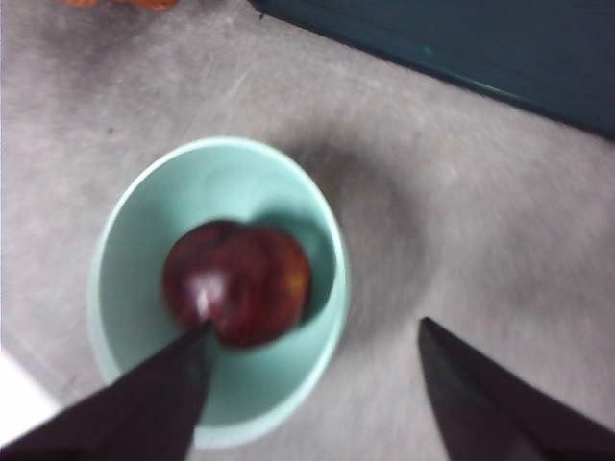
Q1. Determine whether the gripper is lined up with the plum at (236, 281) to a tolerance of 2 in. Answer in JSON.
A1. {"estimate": true}

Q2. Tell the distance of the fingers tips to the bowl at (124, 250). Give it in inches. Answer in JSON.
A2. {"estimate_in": 4.7}

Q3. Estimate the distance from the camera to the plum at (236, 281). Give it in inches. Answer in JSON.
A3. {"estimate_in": 6.8}

